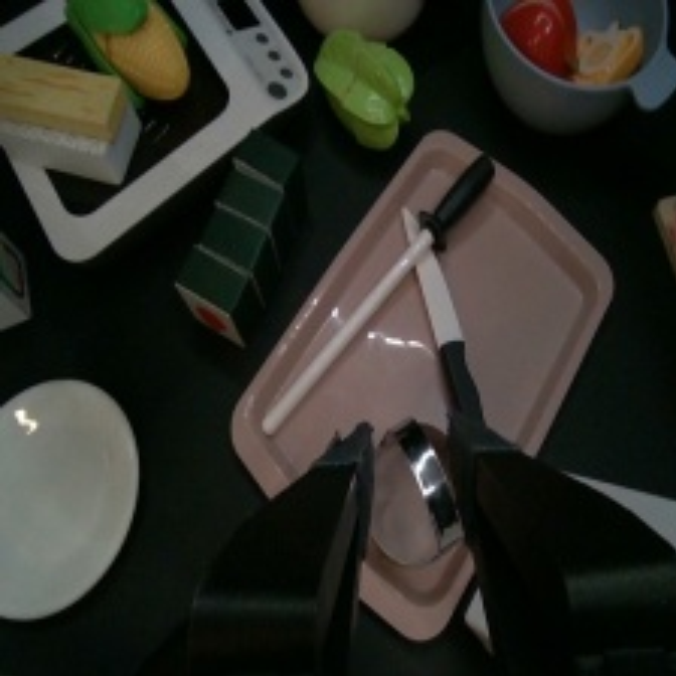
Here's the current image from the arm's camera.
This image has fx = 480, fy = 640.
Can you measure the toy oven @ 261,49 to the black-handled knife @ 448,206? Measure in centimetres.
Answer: ~15.4 cm
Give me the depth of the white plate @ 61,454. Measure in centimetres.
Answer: ~27.2 cm
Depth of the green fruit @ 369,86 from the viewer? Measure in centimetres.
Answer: ~31.1 cm
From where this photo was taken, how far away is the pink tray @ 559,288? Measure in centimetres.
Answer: ~31.2 cm
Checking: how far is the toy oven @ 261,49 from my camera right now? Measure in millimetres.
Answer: ~324 mm
